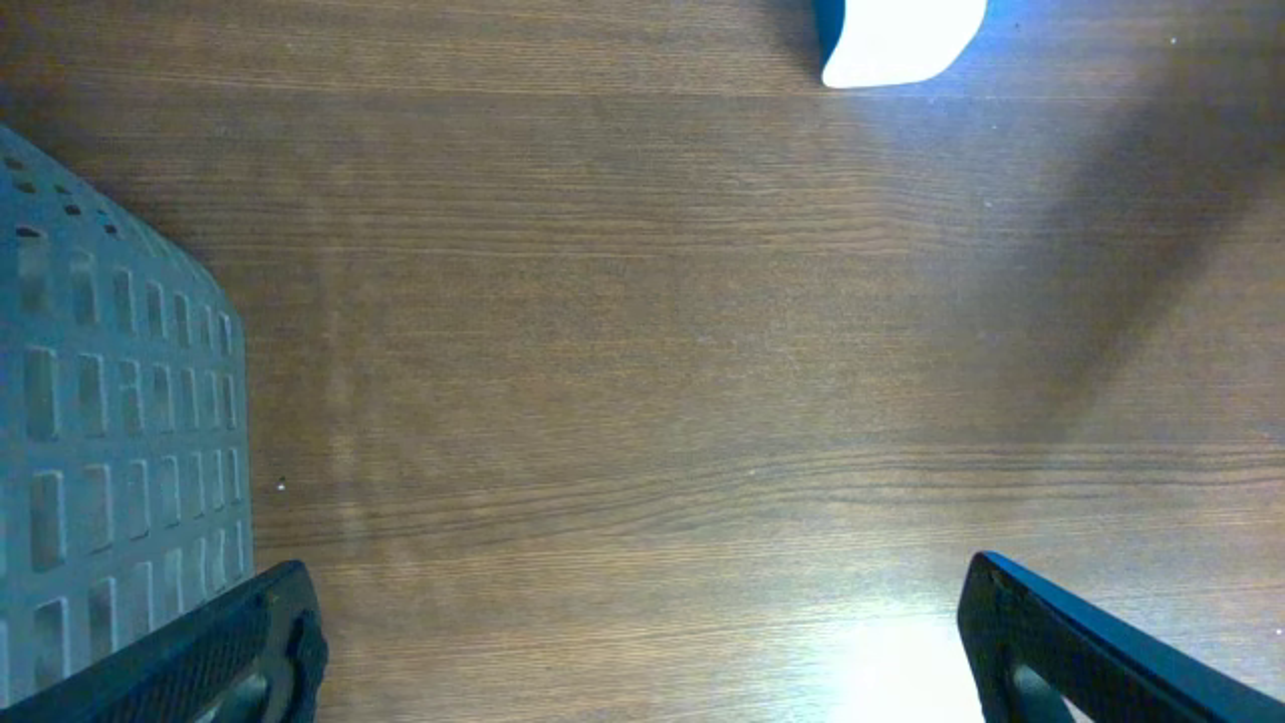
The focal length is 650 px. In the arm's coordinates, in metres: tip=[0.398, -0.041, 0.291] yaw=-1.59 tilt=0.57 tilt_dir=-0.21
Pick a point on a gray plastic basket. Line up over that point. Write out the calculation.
Gray plastic basket: pixel (127, 543)
Spot straight below the gripper: (578, 470)
Offset right in the picture ~ -0.163 m
Offset up in the picture ~ -0.018 m
Picture right, in the arm's axes = (cos(yaw), sin(yaw)) = (cos(-1.59), sin(-1.59)) = (-0.019, -1.000)
Picture up, in the arm's axes = (-sin(yaw), cos(yaw)) = (1.000, -0.019)
Move = offset right * picture right + offset up * picture up = -0.163 * (-0.019, -1.000) + (-0.018) * (1.000, -0.019) = (-0.015, 0.163) m
New position = tip + move = (0.398, -0.041) + (-0.015, 0.163) = (0.383, 0.122) m
Length of the move = sqrt((-0.015)**2 + 0.163**2) = 0.164 m
Lined up already (within 0.02 m)? 0.164 >= 0.02, so no
